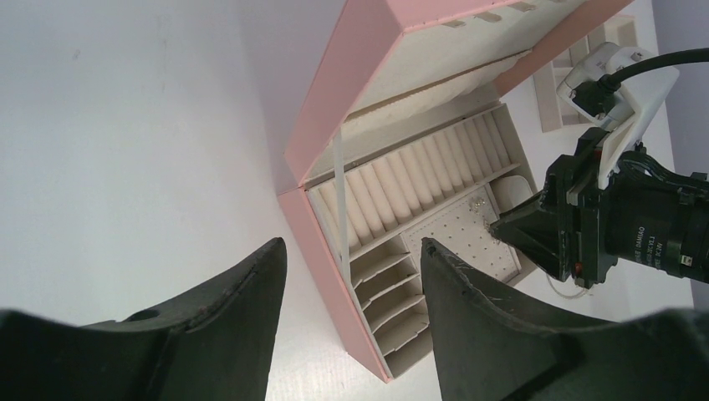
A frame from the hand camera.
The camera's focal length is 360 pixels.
Depth to point (181, 275), please.
Answer:
29.9 cm
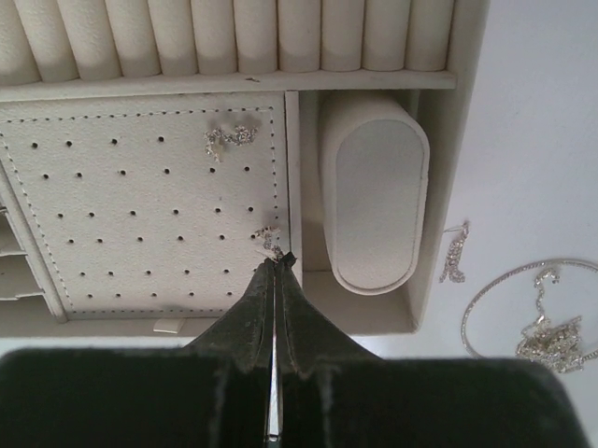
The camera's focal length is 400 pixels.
Depth to point (527, 245), please.
Answer:
25.5 cm
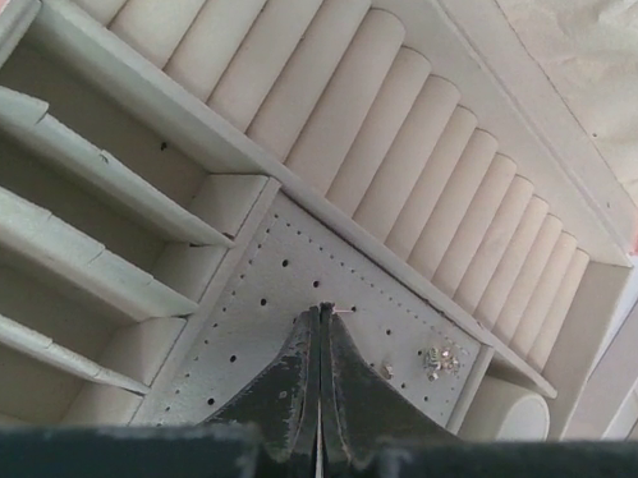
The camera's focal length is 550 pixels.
Depth to point (311, 0), please.
Answer:
15.0 cm
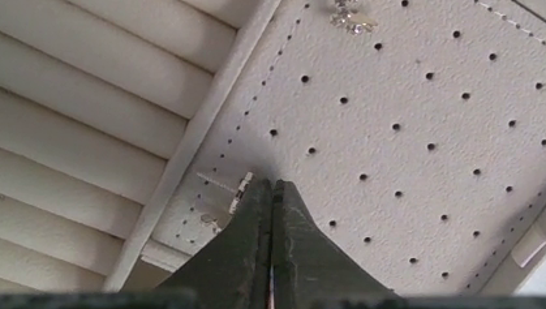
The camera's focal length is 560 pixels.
Depth to point (160, 151), please.
Answer:
15.0 cm
